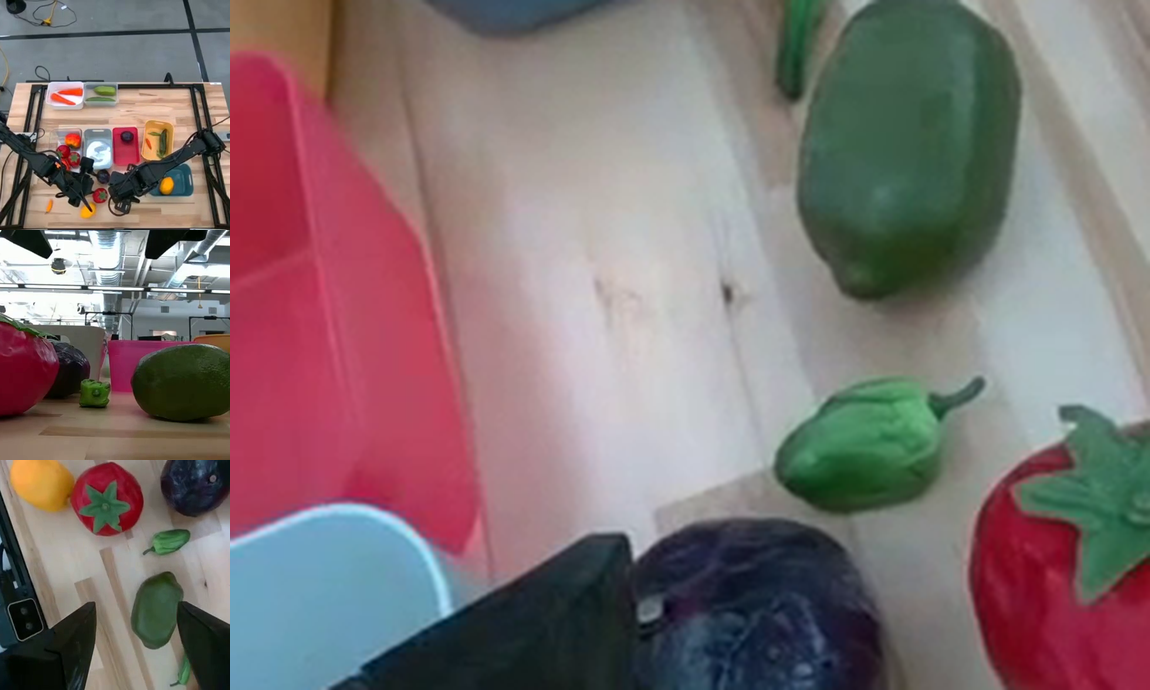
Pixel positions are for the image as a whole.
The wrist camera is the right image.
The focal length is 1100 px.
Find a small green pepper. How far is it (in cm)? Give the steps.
Position in the image: (878, 442)
Endpoints: (880, 379), (880, 509)
Span in the image = 509 - 379 = 130 px
Actual span ≈ 2.9 cm
Depth = focal length * actual span / span in the image = 1100 * 2.9 / 130 = 24.5 cm
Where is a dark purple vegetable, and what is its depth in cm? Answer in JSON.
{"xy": [748, 674], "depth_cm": 19.3}
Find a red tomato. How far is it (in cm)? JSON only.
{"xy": [1134, 593], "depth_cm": 17.9}
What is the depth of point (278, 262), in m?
0.315
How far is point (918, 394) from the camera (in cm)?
24.7
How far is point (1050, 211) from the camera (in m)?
0.275
